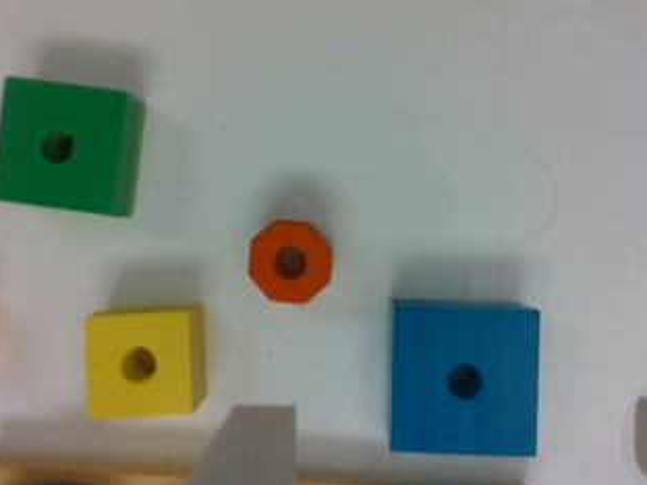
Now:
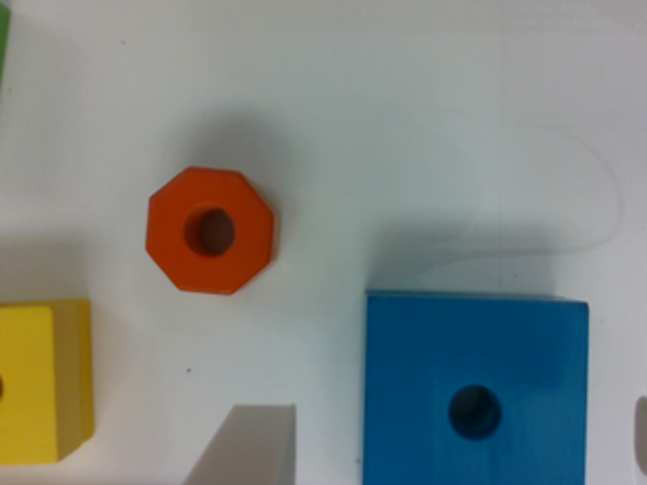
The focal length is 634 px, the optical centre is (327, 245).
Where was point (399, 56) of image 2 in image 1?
[414, 138]
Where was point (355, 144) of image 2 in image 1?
[384, 198]
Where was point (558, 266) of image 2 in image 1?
[524, 282]
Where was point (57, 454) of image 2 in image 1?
[191, 408]
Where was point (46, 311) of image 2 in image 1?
[185, 315]
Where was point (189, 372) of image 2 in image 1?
[271, 354]
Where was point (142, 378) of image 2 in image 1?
[238, 358]
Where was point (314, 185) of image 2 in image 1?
[355, 226]
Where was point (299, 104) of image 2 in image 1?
[345, 171]
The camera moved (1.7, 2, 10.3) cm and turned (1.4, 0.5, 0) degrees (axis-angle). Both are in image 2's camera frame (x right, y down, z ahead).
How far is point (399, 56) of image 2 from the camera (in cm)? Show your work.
In image 1: (414, 138)
Lens distortion: small
With the camera's turn undone = (414, 138) rotated by (-1.4, -0.5, 0) degrees = (408, 154)
Shift in y = 154 - 56 = 98 px
Pixels from centre = 154 - 245 = -91 px
Depth = (focal length * move down - pixels from centre * move ahead) / shift = (634 * 2 - (-91) * 10.3) / 98 = (1268 - (-937.3)) / 98 = 2205.3 / 98 = 22.5 cm
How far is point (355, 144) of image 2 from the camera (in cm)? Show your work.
In image 1: (384, 198)
Lens distortion: small
With the camera's turn undone = (384, 198) rotated by (-1.4, -0.5, 0) degrees = (378, 214)
Shift in y = 214 - 144 = 70 px
Pixels from centre = 214 - 245 = -31 px
Depth = (focal length * move down - pixels from centre * move ahead) / shift = (634 * 2 - (-31) * 10.3) / 70 = (1268 - (-319.3)) / 70 = 1587.3 / 70 = 22.7 cm
